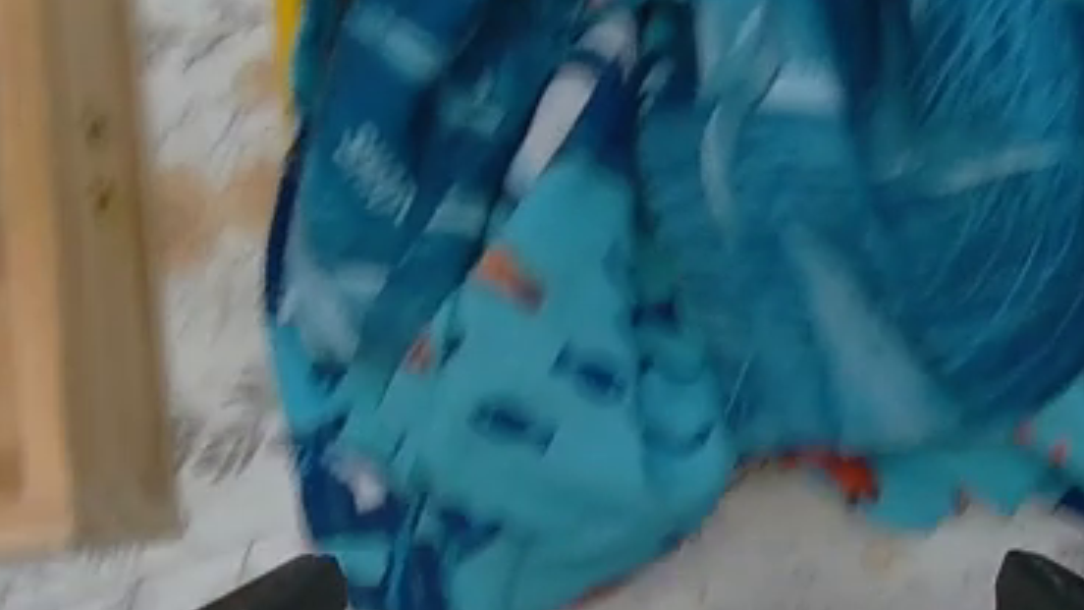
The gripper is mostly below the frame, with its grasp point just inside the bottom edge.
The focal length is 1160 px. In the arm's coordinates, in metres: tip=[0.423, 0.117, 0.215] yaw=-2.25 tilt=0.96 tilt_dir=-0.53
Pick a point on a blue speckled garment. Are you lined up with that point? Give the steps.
Blue speckled garment: pixel (1067, 110)
Spot straight below the gripper: (810, 544)
Gap right in the image ≈ 0.059 m
Gap up in the image ≈ 0.083 m
Image right, in the arm's axes = (cos(yaw), sin(yaw)) = (cos(-2.25), sin(-2.25)) = (-0.628, -0.778)
Image up, in the arm's axes = (-sin(yaw), cos(yaw)) = (0.778, -0.628)
Move = gap right × image right + gap up × image up = 0.059 × (-0.628, -0.778) + 0.083 × (0.778, -0.628) = (0.028, -0.098) m
Target = tip + move = (0.423, 0.117) + (0.028, -0.098) = (0.451, 0.019) m
Distance to move = √(0.028² + (-0.098)²) = 0.102 m
Lined up (within 0.02 m)? 0.102 ≥ 0.02, so no
